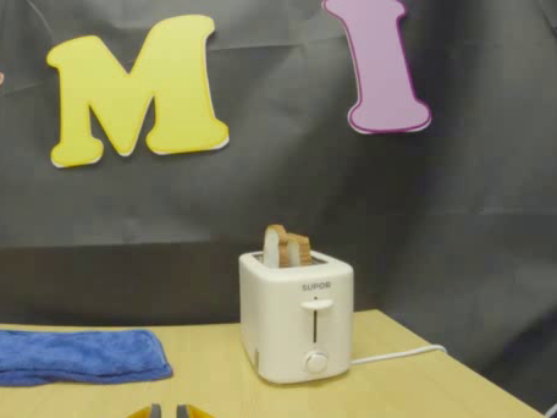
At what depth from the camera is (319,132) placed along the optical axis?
669 millimetres

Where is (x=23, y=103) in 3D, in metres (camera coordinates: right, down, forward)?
(-0.531, -0.276, 0.691)

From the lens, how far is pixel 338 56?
0.67 metres

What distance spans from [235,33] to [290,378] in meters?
0.67

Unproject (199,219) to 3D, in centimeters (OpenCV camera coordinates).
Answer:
(-13.7, 2.1, 67.8)

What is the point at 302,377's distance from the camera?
0.45 metres

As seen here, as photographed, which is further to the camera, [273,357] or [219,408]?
[273,357]

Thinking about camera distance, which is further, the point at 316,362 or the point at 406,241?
the point at 406,241

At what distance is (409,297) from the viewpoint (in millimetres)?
687

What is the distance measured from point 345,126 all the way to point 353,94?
6.8cm

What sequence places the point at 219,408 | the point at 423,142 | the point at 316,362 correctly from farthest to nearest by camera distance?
the point at 423,142, the point at 316,362, the point at 219,408

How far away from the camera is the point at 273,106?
26.62 inches

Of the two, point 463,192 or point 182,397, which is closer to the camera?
point 182,397

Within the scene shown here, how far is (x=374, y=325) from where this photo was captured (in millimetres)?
645

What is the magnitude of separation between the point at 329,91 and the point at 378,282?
39.4 cm

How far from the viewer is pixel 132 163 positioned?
68.4 centimetres

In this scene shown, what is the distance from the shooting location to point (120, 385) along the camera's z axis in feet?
1.45

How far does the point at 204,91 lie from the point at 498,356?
82.4 cm

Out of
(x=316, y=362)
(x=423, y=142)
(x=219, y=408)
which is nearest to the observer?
(x=219, y=408)

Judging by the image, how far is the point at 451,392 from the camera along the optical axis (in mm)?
393

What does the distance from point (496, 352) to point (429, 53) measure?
25.76 inches

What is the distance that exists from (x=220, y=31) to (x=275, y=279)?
0.55 metres

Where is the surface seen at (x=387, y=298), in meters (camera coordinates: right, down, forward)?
(0.212, 0.183, 0.703)
